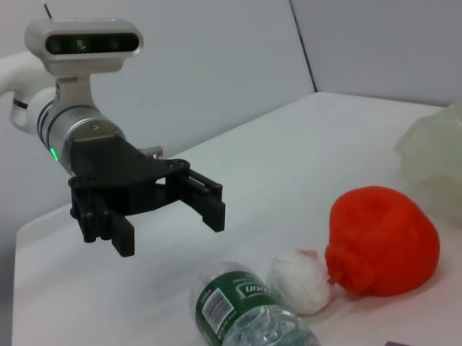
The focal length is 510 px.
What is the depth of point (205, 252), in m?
0.55
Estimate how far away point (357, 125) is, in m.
0.74
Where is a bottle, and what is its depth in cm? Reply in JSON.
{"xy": [247, 316], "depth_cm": 32.8}
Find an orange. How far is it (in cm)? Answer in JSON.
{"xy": [382, 241], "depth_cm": 36.7}
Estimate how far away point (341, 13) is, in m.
0.81
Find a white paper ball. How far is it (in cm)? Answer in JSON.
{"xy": [301, 280], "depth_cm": 39.3}
